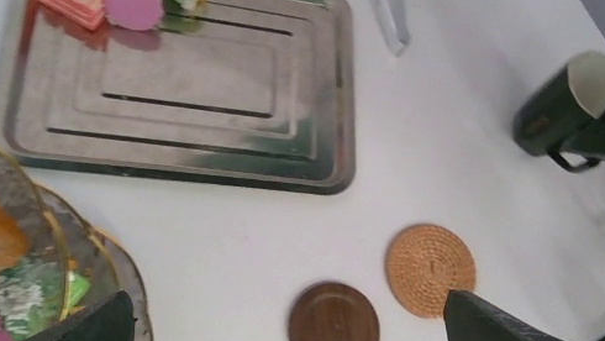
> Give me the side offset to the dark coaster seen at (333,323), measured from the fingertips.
Right 39 mm.
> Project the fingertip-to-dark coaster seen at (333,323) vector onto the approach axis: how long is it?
About 179 mm.
